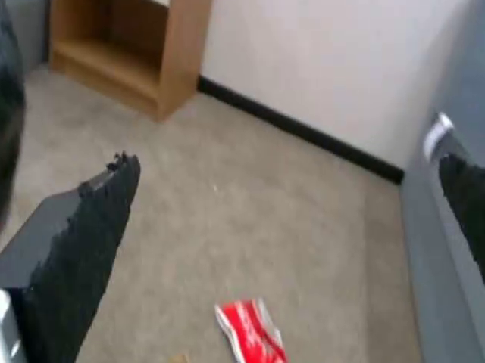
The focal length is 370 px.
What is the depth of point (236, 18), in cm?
134.9
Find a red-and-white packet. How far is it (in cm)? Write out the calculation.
Position in the image: (254, 347)
Opposite edges: (234, 357), (281, 338)
Size in pixels = sqrt((281 - 234)**2 + (357 - 338)**2) = 51 px
Real size ~ 8.8 cm
Depth = focal length * real size / size in pixels = 370 * 8.8 / 51 = 63.8 cm
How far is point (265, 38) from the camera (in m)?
1.34
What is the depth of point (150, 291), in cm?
68.9
